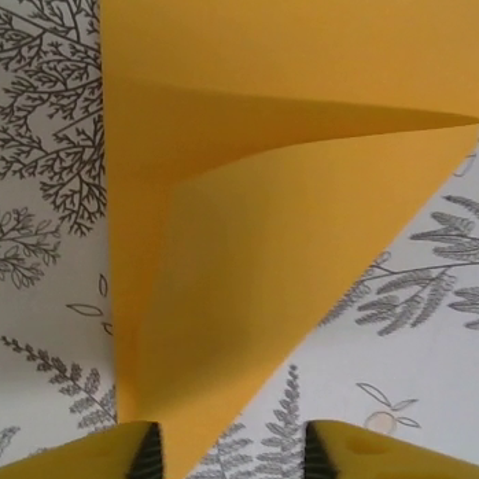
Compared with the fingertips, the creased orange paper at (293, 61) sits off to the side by 1.4 cm right.
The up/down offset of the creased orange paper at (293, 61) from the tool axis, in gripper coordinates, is 5.7 cm up.
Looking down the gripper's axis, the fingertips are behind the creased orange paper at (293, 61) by 6.2 cm.
